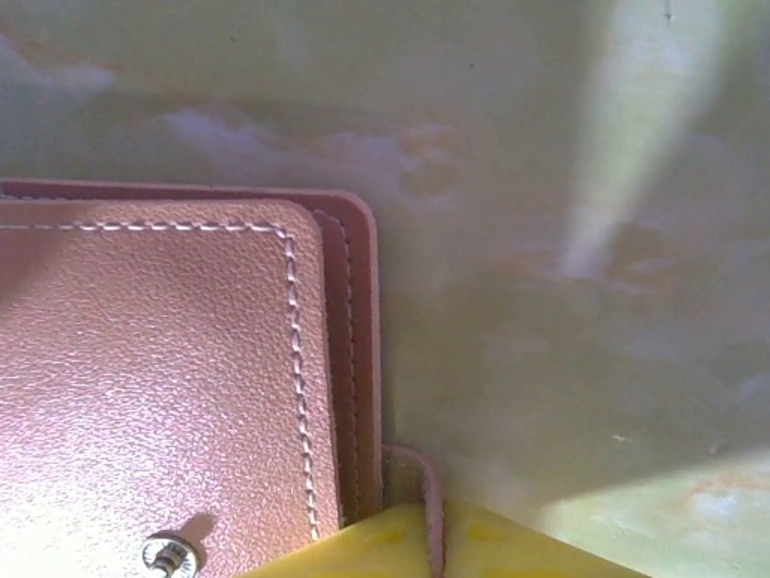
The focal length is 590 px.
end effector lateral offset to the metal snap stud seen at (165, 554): 0.039 meters left.
